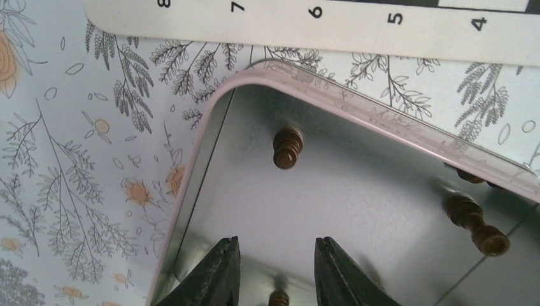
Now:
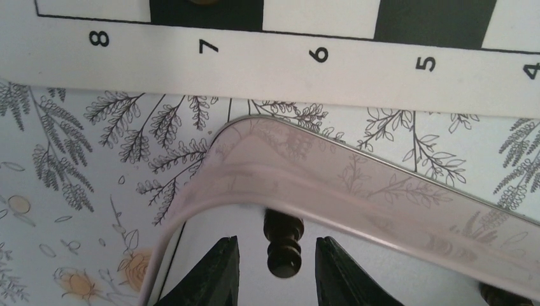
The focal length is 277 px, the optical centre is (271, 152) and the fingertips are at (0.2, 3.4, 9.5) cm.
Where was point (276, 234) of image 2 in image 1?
[281, 142]
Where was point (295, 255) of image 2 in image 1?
[293, 154]
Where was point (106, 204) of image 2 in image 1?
[160, 128]
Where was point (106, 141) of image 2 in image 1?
[163, 78]
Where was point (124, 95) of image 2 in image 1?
[178, 44]
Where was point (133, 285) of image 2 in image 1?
[176, 195]
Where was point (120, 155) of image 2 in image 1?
[172, 89]
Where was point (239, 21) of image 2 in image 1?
out of view
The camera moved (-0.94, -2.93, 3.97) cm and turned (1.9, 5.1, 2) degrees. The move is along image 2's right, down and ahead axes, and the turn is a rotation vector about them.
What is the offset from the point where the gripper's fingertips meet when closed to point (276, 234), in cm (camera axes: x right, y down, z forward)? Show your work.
In image 1: (281, 142)
Lens distortion: small
With the camera's turn undone = (281, 142) rotated by (-1.9, -5.1, -2) degrees = (256, 151)
Shift in y = 151 - 234 = -83 px
Pixels from centre = 151 - 152 = -1 px
Depth = (focal length * move down - pixels from centre * move ahead) / shift = (277 * (-2.93) - (-1) * 3.97) / (-83) = (-811.61 - (-3.97)) / (-83) = -807.64 / (-83) = 9.7 cm
Right of the camera = (x - centre x) * depth / focal length = (276 - 271) * 9.7 / 277 = 0.2 cm
Down from the camera = (y - centre y) * depth / focal length = (234 - 152) * 9.7 / 277 = 2.9 cm
Offset = (right, down, depth) - fingertips = (0.2, 2.9, 9.7) - (0.2, 3.4, 9.5) = (0.0, -0.5, 0.2) cm
Is that point where the fingertips would close? yes
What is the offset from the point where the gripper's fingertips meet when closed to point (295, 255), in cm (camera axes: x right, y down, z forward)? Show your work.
In image 1: (293, 154)
Lens distortion: small
With the camera's turn undone = (293, 154) rotated by (-1.9, -5.1, -2) degrees = (269, 163)
Shift in y = 163 - 255 = -92 px
Pixels from centre = 163 - 152 = 11 px
Depth = (focal length * move down - pixels from centre * move ahead) / shift = (277 * (-2.93) - 11 * 3.97) / (-92) = (-811.61 - 43.67) / (-92) = -855.28 / (-92) = 9.3 cm
Right of the camera = (x - centre x) * depth / focal length = (295 - 271) * 9.3 / 277 = 0.8 cm
Down from the camera = (y - centre y) * depth / focal length = (255 - 152) * 9.3 / 277 = 3.5 cm
Offset = (right, down, depth) - fingertips = (0.8, 3.5, 9.3) - (0.2, 3.4, 9.5) = (0.6, 0.1, -0.2) cm
Is that point where the fingertips would close? yes
